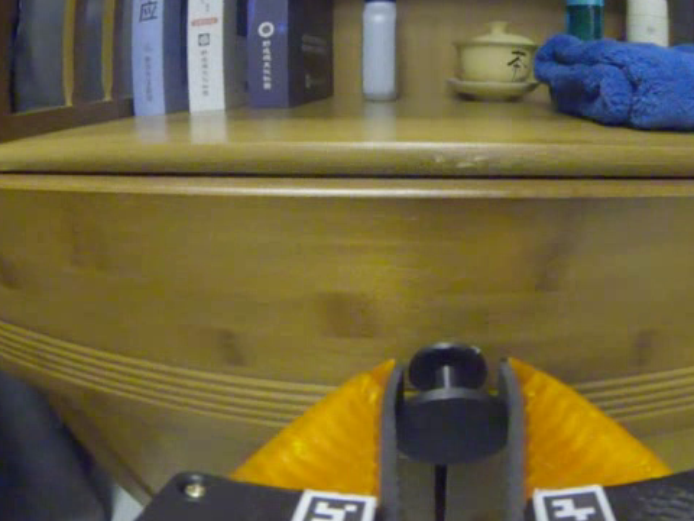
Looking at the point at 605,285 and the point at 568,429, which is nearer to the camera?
the point at 568,429

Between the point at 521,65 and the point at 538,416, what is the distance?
1.139ft

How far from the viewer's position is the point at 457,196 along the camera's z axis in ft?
0.512

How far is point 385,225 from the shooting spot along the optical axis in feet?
0.541

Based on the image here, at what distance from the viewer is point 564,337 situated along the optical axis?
17.5cm

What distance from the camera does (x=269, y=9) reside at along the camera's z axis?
319 millimetres

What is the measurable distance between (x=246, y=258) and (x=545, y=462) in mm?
130

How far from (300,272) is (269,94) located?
0.763 ft

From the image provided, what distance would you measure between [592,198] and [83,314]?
0.236m

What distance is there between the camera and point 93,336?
0.216 meters

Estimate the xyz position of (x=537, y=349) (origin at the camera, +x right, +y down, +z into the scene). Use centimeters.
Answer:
(7.4, 4.4, 17.8)

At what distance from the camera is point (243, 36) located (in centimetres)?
35.5

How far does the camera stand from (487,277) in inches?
6.56

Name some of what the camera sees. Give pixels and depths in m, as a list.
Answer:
- dark round knob (448, 400): 0.133 m
- white bottle (379, 36): 0.373 m
- countertop (414, 152): 0.175 m
- pump bottle (644, 0): 0.320 m
- folded blue towel (688, 84): 0.174 m
- saucer (492, 91): 0.366 m

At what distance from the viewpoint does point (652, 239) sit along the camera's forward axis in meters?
0.150

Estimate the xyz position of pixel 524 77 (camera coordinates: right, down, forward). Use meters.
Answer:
(0.148, -0.180, 0.357)

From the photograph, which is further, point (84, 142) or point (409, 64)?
point (409, 64)

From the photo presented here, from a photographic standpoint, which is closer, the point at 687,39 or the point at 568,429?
the point at 568,429
